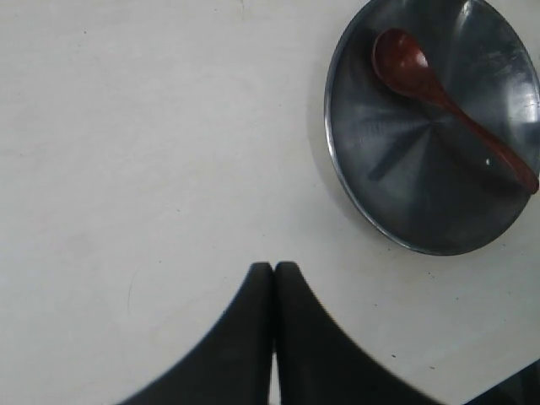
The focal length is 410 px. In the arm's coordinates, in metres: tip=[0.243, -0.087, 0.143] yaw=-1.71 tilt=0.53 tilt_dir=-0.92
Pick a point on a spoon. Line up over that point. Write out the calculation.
Spoon: at (398, 58)
Spot straight below the gripper: (182, 237)
Gap right in the picture ≈ 0.152 m
Gap up in the picture ≈ 0.122 m
Picture right, in the arm's axes = (cos(yaw), sin(yaw)) = (cos(-1.71), sin(-1.71)) = (-0.139, -0.990)
Picture up, in the arm's axes = (-sin(yaw), cos(yaw)) = (0.990, -0.139)
Move = gap right × picture right + gap up × picture up = 0.152 × (-0.139, -0.990) + 0.122 × (0.990, -0.139) = (0.100, -0.167) m
Target = tip + move = (0.243, -0.087) + (0.100, -0.167) = (0.343, -0.254) m
Distance to move = √(0.100² + (-0.167)²) = 0.195 m
Lined up already (within 0.02 m)? 0.195 ≥ 0.02, so no
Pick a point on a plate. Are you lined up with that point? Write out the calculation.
Plate: at (413, 169)
Spot straight below the gripper: (182, 237)
Gap right in the picture ≈ 0.172 m
Gap up in the picture ≈ 0.044 m
Picture right, in the arm's axes = (cos(yaw), sin(yaw)) = (cos(-1.71), sin(-1.71)) = (-0.139, -0.990)
Picture up, in the arm's axes = (-sin(yaw), cos(yaw)) = (0.990, -0.139)
Move = gap right × picture right + gap up × picture up = 0.172 × (-0.139, -0.990) + 0.044 × (0.990, -0.139) = (0.020, -0.176) m
Target = tip + move = (0.243, -0.087) + (0.020, -0.176) = (0.263, -0.263) m
Distance to move = √(0.020² + (-0.176)²) = 0.177 m
Lined up (within 0.02 m)? 0.177 ≥ 0.02, so no
